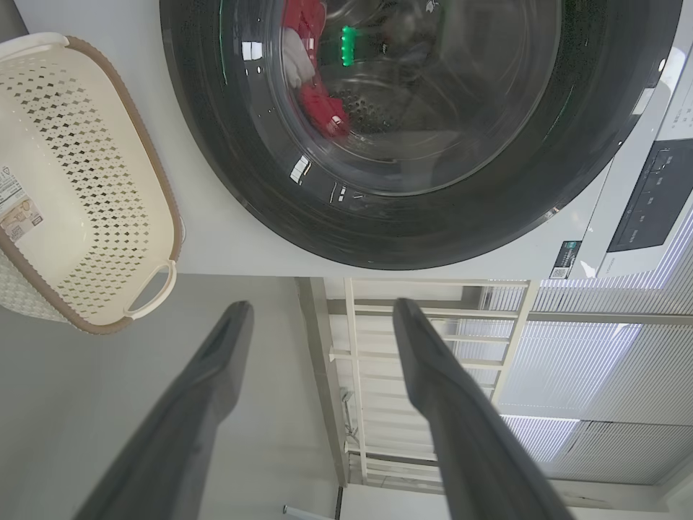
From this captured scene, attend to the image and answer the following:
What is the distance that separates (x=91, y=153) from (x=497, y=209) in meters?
0.53

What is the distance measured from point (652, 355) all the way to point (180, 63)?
205.9cm

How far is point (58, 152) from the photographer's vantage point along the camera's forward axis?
0.44 m

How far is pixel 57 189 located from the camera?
0.45 metres

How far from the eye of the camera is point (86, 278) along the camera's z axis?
17.91 inches

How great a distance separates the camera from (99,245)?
49.8 centimetres

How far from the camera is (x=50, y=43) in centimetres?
30.5

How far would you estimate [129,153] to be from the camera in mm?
451

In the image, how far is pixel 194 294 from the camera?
0.81 m

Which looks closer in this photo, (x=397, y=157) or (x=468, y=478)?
(x=468, y=478)

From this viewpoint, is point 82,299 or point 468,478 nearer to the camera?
point 468,478

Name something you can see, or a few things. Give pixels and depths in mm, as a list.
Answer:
- door (581, 144): 373 mm

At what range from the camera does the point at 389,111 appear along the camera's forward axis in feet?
1.58

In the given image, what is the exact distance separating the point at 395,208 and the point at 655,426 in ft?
7.42

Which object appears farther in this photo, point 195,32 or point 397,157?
point 397,157

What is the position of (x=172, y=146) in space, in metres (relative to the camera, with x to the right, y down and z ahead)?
(-0.239, -0.156, 0.461)

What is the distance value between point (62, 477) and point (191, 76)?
572 mm

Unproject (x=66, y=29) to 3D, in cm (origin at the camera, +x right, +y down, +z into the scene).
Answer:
(-33.9, -28.0, 38.0)
